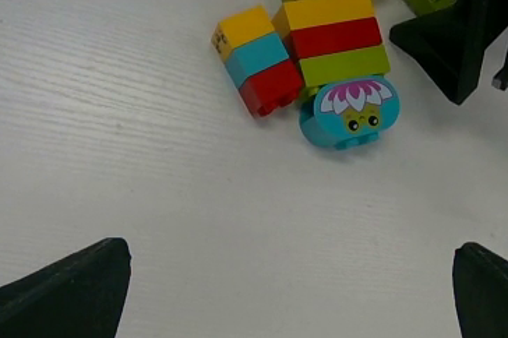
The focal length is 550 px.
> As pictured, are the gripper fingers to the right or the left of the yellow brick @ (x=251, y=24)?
Right
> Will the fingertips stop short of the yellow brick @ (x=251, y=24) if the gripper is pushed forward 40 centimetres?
No
